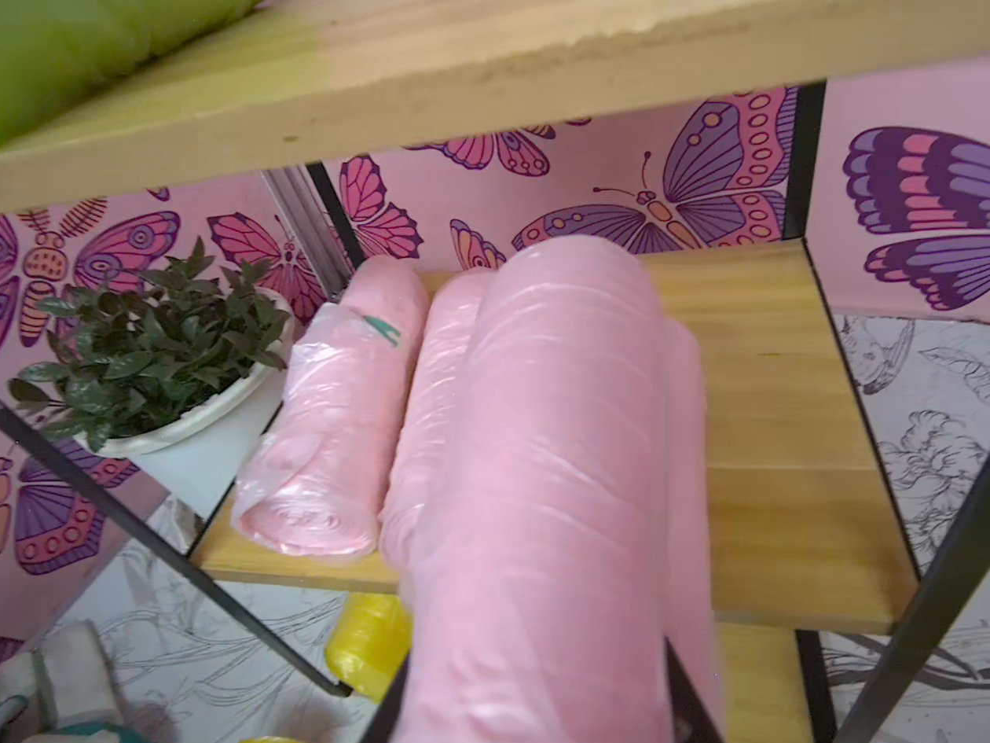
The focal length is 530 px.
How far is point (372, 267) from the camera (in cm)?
28.0
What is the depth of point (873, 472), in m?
0.198
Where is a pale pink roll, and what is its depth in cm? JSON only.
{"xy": [416, 475], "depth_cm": 18.7}
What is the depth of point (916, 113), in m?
0.412
